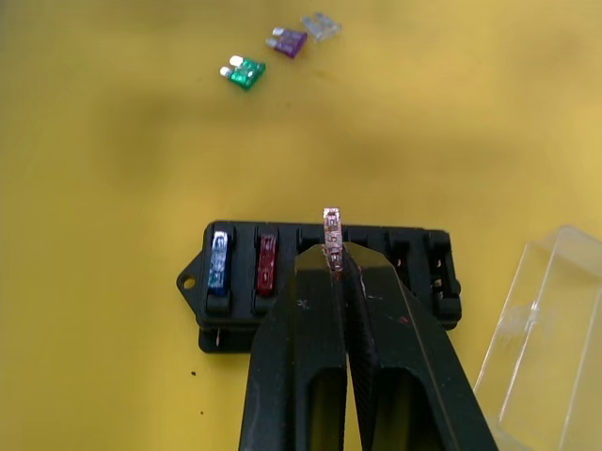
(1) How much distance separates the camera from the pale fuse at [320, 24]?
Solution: About 20.7 centimetres.
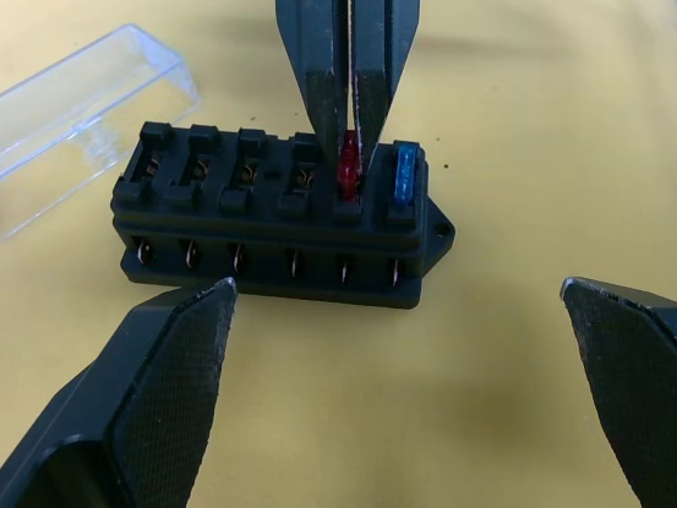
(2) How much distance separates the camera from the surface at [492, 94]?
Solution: About 19.1 centimetres.
